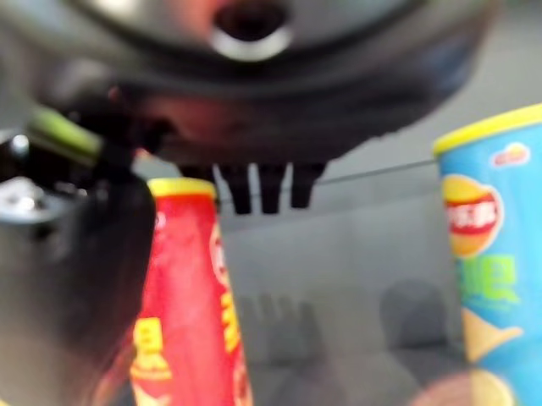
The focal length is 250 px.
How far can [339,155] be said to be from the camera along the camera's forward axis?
76 mm

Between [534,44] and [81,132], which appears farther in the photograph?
[534,44]

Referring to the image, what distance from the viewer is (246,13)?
0.129ft

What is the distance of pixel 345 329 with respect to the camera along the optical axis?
0.320 m

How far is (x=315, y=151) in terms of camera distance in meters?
0.073

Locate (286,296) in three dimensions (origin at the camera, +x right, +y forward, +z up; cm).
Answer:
(2.1, 33.1, -11.0)

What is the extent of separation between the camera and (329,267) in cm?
32.6

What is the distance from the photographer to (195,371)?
6.08 inches

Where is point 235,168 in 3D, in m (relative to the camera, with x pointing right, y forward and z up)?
(-0.014, 0.104, 0.018)

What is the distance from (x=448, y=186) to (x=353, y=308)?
203 millimetres

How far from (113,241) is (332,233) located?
0.946 feet

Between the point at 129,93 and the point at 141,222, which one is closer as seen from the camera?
the point at 129,93

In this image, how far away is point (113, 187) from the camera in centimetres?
6.4

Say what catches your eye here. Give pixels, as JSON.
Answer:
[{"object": "yellow lid", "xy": [488, 130]}]

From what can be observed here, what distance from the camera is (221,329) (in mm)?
164

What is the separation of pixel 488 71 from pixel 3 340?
1.529 feet

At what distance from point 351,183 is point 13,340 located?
32.1 cm
